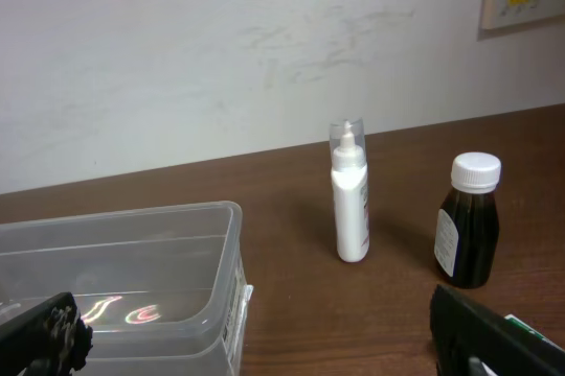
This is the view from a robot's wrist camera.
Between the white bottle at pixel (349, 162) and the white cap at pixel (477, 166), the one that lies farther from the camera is the white bottle.
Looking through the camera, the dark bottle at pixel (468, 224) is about 25.9 cm away.
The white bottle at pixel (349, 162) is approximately 3.0 cm in width.
